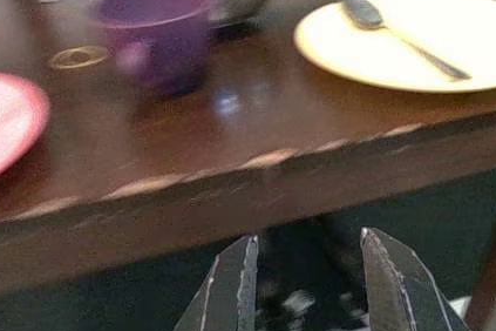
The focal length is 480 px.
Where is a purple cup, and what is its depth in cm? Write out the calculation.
Position in the image: (155, 28)
Opposite edges: (106, 39), (209, 39)
Apparent size = 209 - 106 = 103 px
True size ≈ 7.9 cm
Distance from the camera = focal length × true size / apparent size = 480 × 7.9 / 103 = 36.8 cm
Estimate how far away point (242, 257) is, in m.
0.096
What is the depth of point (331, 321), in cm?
100.7
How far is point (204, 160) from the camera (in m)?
0.332
